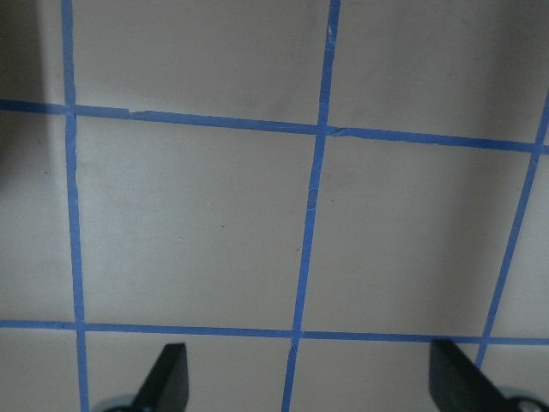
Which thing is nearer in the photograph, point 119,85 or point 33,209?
point 119,85

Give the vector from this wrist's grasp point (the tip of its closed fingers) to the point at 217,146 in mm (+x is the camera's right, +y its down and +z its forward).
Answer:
(-71, -118, 241)

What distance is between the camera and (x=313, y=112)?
1.308ft

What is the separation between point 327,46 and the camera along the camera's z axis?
0.383m

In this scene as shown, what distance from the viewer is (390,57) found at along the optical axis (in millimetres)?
390

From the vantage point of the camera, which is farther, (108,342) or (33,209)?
(108,342)

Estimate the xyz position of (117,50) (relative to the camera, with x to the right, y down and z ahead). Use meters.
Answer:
(-0.147, -0.145, 0.370)

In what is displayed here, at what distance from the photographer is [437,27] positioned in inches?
15.16

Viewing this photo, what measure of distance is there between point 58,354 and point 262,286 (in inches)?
9.63

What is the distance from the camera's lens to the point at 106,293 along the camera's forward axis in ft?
1.432

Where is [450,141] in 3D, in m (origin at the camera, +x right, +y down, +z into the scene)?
(0.183, -0.068, 0.417)

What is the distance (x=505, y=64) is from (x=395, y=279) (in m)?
0.252

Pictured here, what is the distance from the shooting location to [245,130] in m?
0.399

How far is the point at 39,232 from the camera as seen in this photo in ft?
1.350

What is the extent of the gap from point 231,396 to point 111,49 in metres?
0.407

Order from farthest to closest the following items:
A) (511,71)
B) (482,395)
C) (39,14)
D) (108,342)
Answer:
(108,342) → (511,71) → (39,14) → (482,395)

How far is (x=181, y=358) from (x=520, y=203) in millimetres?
434

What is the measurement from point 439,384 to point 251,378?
1.266 feet

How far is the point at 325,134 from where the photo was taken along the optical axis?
1.331 feet

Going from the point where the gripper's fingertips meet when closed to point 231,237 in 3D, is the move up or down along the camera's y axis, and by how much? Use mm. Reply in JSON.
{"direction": "up", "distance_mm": 24}

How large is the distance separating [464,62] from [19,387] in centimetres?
60.5

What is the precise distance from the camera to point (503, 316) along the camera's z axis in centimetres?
48.3

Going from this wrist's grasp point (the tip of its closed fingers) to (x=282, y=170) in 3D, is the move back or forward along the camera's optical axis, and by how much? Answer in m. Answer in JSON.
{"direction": "forward", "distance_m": 0.253}

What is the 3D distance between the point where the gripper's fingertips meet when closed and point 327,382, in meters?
0.371

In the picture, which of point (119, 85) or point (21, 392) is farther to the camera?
point (21, 392)

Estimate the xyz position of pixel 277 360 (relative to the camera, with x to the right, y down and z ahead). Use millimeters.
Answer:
(1, 184, 476)

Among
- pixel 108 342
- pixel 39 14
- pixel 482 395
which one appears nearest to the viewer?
pixel 482 395
